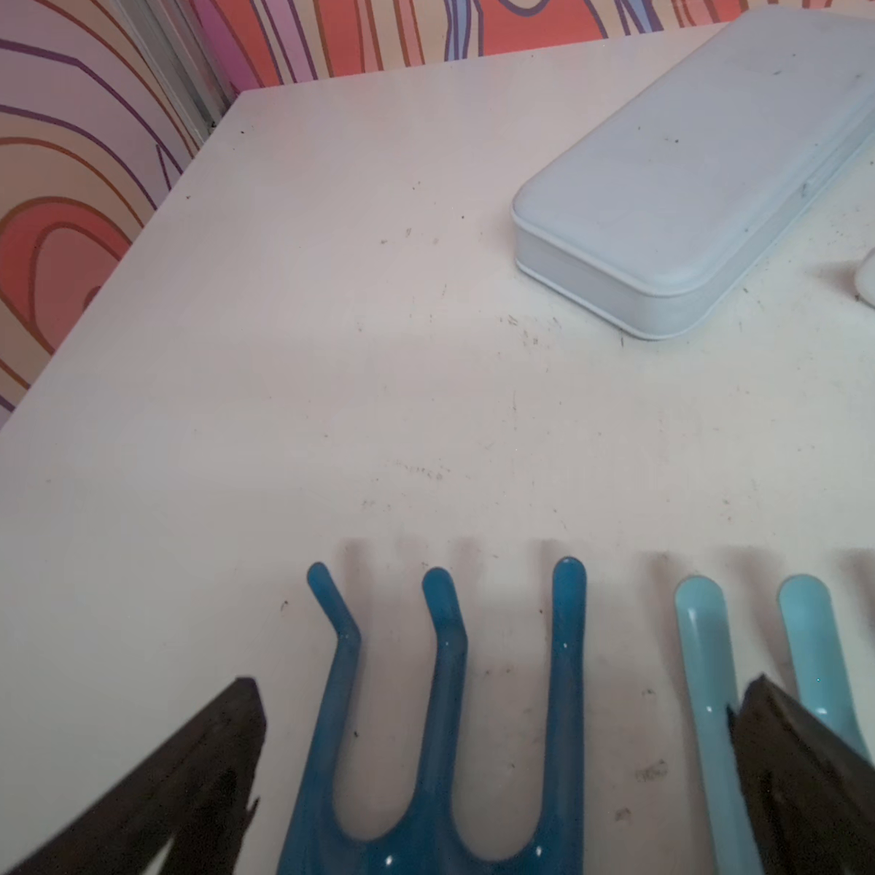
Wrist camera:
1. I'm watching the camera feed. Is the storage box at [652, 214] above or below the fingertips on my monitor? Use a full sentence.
The storage box at [652, 214] appears above the fingertips in the image.
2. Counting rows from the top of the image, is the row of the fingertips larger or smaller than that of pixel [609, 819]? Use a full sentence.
The row number is smaller for the fingertips.
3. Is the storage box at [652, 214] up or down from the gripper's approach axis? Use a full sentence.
To aim directly at the storage box at [652, 214], the end effector must shift, in its own frame, up.
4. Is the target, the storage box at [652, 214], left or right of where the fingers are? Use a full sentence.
To grasp the storage box at [652, 214], the jaws have to slide right.
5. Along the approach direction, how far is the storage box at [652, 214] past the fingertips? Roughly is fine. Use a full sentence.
The fingertips would draw level with the storage box at [652, 214] after a forward move of 13 cm.
